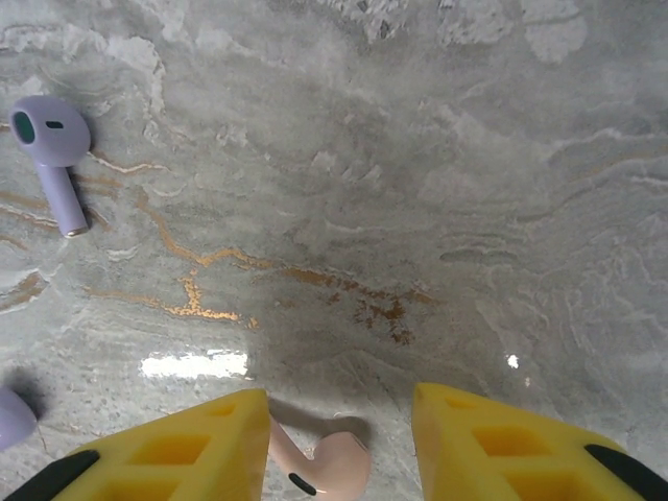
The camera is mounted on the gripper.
remaining end effector advance to the lilac earbud at <49, 129> (m): 0.02
TCP vertical move in camera frame for the pale pink earbud at <337, 472>: down
the lilac earbud at <49, 129> horizontal side vs hand: left
vertical gripper jog to the lilac earbud at <49, 129> in wrist frame (m): 0.06 up
